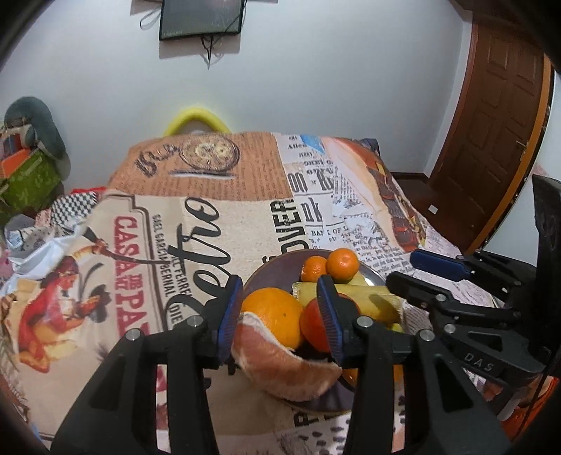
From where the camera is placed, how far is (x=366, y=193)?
1.237ft

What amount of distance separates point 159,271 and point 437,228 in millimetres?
1754

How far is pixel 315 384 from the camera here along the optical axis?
13.6cm

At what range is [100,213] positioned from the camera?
0.240 m

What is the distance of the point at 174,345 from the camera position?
6.0cm

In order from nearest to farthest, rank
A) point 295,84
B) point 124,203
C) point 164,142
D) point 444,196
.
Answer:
point 124,203, point 164,142, point 295,84, point 444,196

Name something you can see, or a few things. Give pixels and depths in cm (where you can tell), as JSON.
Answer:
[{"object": "tablecloth", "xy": [195, 224], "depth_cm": 30.4}, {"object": "wooden door", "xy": [498, 105]}, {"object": "dark plate", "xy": [276, 268], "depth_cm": 24.1}, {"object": "pink pomelo segment", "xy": [281, 363], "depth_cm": 13.0}, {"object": "red tomato", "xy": [312, 325], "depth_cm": 14.8}, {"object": "yellow hoop", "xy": [195, 120]}]

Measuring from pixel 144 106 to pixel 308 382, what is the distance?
4.181 ft

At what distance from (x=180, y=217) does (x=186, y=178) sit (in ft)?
0.285

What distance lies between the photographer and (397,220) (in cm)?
35.1

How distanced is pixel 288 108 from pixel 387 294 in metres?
1.208

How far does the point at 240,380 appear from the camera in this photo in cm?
15.6

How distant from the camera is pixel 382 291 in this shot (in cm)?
17.4

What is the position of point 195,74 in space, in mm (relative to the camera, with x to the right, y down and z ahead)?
(-435, -769, 832)

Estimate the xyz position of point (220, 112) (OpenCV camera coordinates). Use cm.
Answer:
(-33.5, -61.4, 102.8)

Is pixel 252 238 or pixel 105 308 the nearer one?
pixel 105 308

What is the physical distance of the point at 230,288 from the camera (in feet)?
0.347

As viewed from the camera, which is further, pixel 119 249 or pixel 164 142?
pixel 164 142
